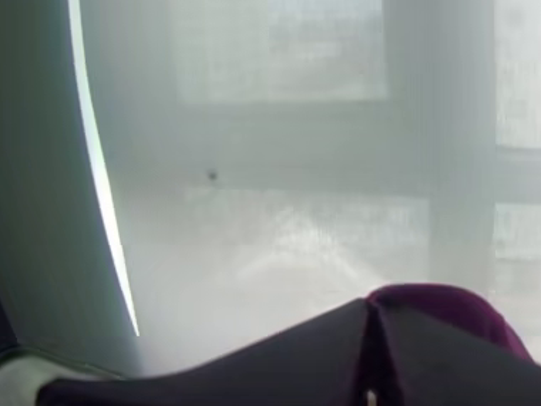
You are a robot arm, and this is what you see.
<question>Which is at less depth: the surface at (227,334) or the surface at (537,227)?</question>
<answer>the surface at (537,227)</answer>
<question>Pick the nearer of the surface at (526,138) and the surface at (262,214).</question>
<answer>the surface at (526,138)</answer>
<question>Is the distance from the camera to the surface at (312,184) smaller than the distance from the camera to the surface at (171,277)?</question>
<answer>yes</answer>
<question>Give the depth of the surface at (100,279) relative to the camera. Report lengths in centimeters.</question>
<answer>90.8 cm</answer>
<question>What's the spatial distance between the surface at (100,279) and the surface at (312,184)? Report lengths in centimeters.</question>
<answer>50.6 cm</answer>
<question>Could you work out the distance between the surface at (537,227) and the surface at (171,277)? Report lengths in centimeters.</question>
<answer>56.7 cm</answer>
